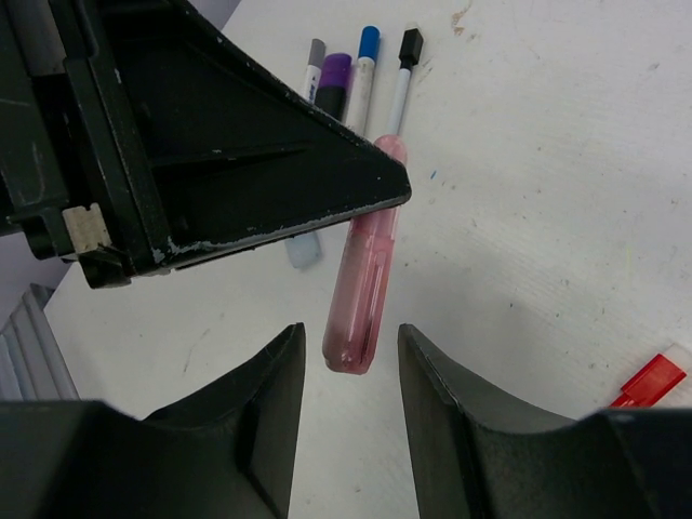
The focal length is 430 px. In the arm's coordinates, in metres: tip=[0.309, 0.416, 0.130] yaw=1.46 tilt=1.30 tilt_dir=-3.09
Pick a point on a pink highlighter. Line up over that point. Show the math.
Pink highlighter: pixel (367, 270)
Where the gripper would land: (350, 317)
Error right in the image ≈ 0.011 m
Error up in the image ≈ 0.012 m
Image right, in the arm's axes = (cos(yaw), sin(yaw)) = (cos(1.46), sin(1.46)) = (0.111, 0.994)
Image up, in the arm's axes = (-sin(yaw), cos(yaw)) = (-0.994, 0.111)
Move = error right × image right + error up × image up = 0.011 × (0.111, 0.994) + 0.012 × (-0.994, 0.111) = (-0.011, 0.012) m
Goal = tip + move = (0.309, 0.416) + (-0.011, 0.012) = (0.298, 0.428) m
Distance to move = √((-0.011)² + 0.012²) = 0.016 m
Lined up to begin with (within 0.02 m)? 0.016 < 0.02, so yes
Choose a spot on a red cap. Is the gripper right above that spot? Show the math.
Red cap: pixel (648, 382)
Where the gripper would land: (350, 317)
Error right in the image ≈ 0.089 m
Error up in the image ≈ -0.018 m
Image right, in the arm's axes = (cos(yaw), sin(yaw)) = (cos(1.46), sin(1.46)) = (0.111, 0.994)
Image up, in the arm's axes = (-sin(yaw), cos(yaw)) = (-0.994, 0.111)
Move = error right × image right + error up × image up = 0.089 × (0.111, 0.994) + (-0.018) × (-0.994, 0.111) = (0.028, 0.086) m
Goal = tip + move = (0.309, 0.416) + (0.028, 0.086) = (0.337, 0.502) m
Distance to move = √(0.028² + 0.086²) = 0.090 m
Lined up (within 0.02 m)? 0.090 ≥ 0.02, so no
